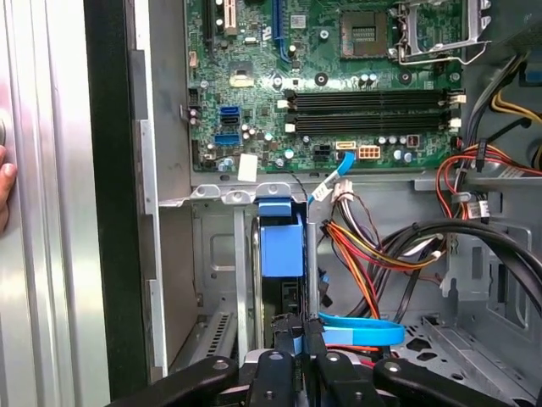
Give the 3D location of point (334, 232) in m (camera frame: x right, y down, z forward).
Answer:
(0.052, 0.020, 0.274)

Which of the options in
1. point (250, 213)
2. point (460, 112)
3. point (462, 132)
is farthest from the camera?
point (462, 132)

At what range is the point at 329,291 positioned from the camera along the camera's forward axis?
33.1cm

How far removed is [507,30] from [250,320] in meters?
0.28

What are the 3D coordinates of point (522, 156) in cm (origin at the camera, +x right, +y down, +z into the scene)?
(23.8, -4.8, 31.3)

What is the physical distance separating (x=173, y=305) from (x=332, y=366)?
16.7 centimetres

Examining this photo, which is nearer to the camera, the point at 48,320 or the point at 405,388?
the point at 405,388

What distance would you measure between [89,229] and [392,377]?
1.055 ft

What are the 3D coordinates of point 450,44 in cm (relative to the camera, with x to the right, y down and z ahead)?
(15.2, -13.8, 28.1)

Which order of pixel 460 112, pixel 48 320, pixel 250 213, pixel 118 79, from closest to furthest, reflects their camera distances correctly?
pixel 118 79, pixel 250 213, pixel 460 112, pixel 48 320

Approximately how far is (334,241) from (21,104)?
1.080 ft

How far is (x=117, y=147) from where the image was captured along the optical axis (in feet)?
0.50

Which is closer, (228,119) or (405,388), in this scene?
(405,388)

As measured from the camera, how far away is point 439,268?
0.32 m

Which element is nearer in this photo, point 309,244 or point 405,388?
point 405,388

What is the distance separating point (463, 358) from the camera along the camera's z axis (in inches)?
9.69

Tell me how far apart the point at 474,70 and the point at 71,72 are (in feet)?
1.26

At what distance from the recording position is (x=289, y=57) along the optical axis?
30.1 centimetres

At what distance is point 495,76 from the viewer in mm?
305

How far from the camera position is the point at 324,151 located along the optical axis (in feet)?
0.97

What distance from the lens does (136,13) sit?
15.4 cm

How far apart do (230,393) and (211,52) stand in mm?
284

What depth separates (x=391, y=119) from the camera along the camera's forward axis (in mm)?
298
